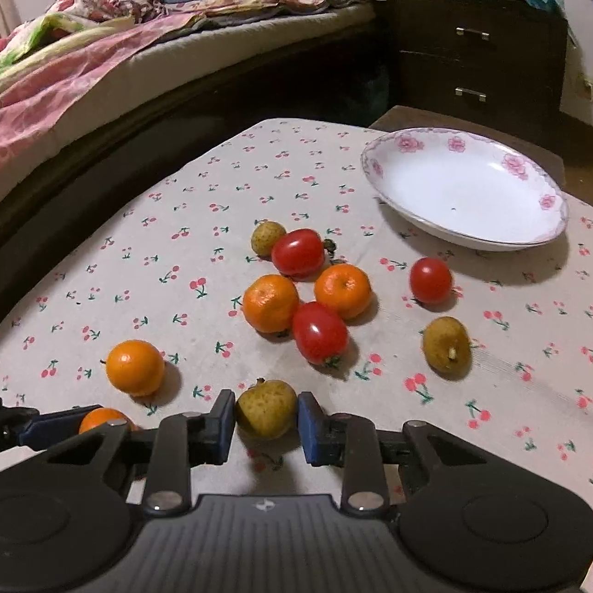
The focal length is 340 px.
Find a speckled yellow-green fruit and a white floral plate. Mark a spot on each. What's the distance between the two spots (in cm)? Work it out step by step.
Speckled yellow-green fruit: at (267, 233), depth ≈ 23.1 cm
White floral plate: at (469, 190), depth ≈ 25.5 cm
Gap across the image ≈ 19.2 cm
Depth gap = 25.5 − 23.1 = 2.4 cm
Distance = √(gap across the image² + depth gap²) = √(19.2² + 2.4²) = 19.3 cm
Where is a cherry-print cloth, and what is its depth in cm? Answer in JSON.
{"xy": [165, 275], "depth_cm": 25.4}
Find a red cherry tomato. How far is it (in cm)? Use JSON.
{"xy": [431, 279], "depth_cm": 18.6}
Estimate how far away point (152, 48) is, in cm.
29.4
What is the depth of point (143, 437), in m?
0.086
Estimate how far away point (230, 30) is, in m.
0.360
